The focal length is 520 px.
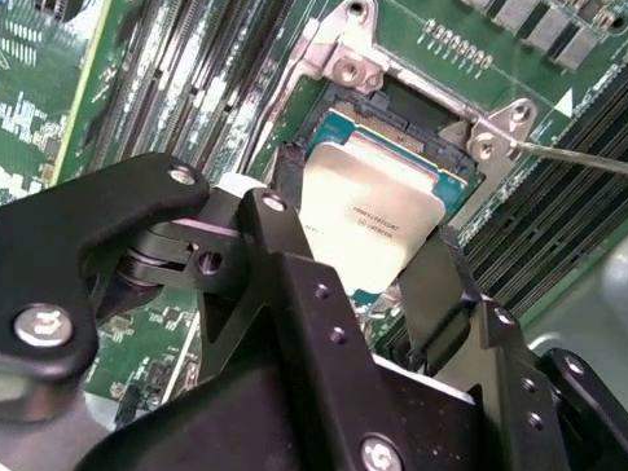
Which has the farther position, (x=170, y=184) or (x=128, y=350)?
(x=128, y=350)

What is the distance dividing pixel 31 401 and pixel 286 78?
0.108m

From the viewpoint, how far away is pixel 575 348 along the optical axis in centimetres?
17.7

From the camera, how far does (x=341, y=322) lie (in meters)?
0.081

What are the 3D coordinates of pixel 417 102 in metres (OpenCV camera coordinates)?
(0.030, -0.038, 0.147)

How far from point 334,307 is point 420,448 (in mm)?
25

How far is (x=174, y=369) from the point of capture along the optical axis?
21.5 cm

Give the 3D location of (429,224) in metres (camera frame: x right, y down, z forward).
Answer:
(0.034, -0.003, 0.153)

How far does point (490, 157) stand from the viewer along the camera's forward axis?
0.494 ft

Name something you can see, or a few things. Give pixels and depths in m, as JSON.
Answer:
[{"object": "cpu", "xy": [369, 202], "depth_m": 0.149}, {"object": "thin locking lever", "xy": [616, 166], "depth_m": 0.118}]

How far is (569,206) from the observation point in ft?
0.539

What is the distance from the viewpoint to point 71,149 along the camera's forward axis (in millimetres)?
126

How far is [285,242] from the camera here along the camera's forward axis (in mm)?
100

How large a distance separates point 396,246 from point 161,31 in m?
0.089

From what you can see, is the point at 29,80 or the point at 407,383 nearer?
the point at 407,383

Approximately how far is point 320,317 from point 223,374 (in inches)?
0.66

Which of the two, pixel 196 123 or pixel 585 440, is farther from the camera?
pixel 196 123

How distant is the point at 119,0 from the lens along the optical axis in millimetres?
107
